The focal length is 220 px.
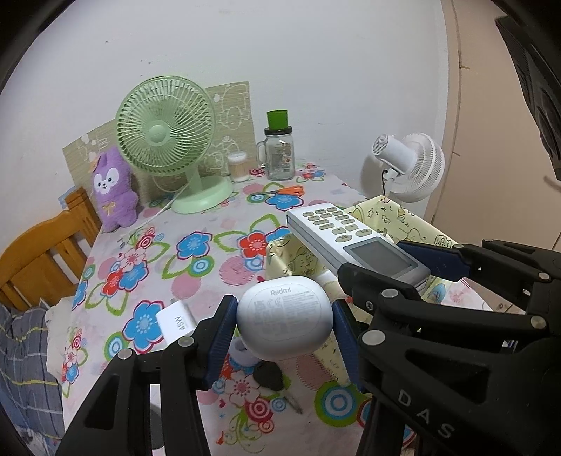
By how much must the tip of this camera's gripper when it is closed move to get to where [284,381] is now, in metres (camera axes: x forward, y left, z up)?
(0.072, -0.002, -0.114)

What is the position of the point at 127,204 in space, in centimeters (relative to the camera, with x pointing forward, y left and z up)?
(44.7, 40.3, 10.5)

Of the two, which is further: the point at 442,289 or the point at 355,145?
the point at 355,145

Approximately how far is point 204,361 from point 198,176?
1.673 feet

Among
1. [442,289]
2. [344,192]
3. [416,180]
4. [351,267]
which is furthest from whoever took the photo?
[416,180]

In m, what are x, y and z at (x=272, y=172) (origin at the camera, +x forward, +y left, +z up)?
(0.546, 0.027, 0.190)

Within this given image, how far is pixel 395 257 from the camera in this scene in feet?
0.404

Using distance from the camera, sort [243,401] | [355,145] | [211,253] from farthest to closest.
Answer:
[355,145] → [211,253] → [243,401]

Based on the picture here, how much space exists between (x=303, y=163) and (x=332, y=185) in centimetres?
17.6

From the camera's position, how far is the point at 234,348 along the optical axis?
228 millimetres

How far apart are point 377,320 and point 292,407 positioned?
18.1 centimetres

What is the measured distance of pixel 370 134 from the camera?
0.732m

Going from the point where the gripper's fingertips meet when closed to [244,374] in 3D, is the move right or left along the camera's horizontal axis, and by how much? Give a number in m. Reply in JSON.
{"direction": "left", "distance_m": 0.043}

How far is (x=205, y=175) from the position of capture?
1.979 feet

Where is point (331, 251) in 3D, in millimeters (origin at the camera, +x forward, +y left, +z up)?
(135, -31, -4)

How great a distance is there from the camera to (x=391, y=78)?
1.928ft

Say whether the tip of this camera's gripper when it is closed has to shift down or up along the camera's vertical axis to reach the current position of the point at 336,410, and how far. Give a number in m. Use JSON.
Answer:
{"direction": "down", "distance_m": 0.137}

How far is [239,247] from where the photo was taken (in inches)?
14.60

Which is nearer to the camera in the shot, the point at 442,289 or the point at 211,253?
the point at 442,289

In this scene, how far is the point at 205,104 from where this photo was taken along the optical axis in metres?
0.313

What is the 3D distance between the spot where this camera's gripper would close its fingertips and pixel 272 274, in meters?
0.097

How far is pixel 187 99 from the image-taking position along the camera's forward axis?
290mm

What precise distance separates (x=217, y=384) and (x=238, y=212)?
1.129ft

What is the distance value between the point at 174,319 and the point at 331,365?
0.196 meters

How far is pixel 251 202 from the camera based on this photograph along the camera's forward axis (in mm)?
484

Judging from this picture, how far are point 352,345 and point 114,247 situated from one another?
1.800 ft

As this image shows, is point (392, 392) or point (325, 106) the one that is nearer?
point (392, 392)
